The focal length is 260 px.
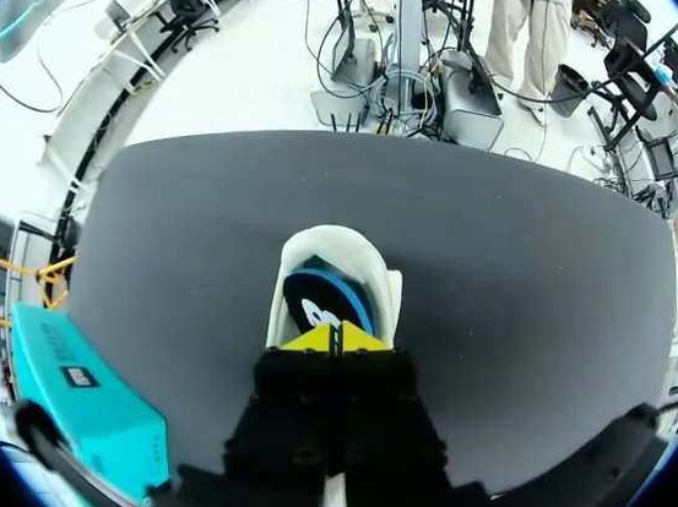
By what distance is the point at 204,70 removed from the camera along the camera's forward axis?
5.225 feet

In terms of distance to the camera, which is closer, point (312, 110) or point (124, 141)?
point (312, 110)

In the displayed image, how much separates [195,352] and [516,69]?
2.134 metres

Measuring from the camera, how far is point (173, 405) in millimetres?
233

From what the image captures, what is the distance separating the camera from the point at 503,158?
0.244 m

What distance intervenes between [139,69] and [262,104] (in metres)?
2.372

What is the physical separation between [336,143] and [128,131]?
2.575 m

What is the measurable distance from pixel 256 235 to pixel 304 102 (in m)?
1.292

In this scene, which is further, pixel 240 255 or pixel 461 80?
pixel 461 80

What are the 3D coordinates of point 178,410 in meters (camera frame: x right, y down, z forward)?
(-0.196, 0.203, 0.231)

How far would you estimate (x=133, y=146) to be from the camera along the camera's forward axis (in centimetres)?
37.1

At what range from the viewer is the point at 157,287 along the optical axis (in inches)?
10.82

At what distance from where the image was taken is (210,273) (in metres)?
0.266

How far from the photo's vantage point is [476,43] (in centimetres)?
128.4

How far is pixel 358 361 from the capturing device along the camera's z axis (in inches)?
3.23

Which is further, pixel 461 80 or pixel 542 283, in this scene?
pixel 461 80

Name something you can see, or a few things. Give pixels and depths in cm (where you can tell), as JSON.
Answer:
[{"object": "white shoe", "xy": [334, 241]}, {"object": "blue insole", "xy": [325, 300], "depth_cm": 13.5}]

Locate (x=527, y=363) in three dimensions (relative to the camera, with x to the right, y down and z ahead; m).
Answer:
(0.189, 0.115, 0.191)
